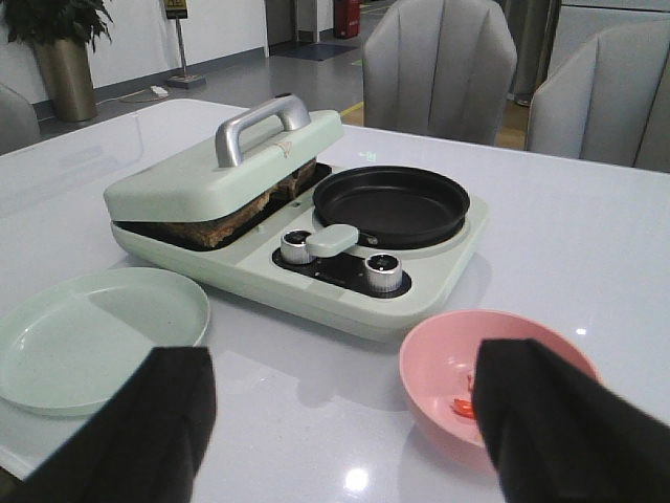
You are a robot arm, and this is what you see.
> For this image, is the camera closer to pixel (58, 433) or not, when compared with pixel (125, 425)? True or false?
False.
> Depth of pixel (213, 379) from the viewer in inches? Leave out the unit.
4.0
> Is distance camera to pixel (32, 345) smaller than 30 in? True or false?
True.
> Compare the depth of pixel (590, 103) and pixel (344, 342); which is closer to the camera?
pixel (344, 342)
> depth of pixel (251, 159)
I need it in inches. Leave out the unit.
19.2
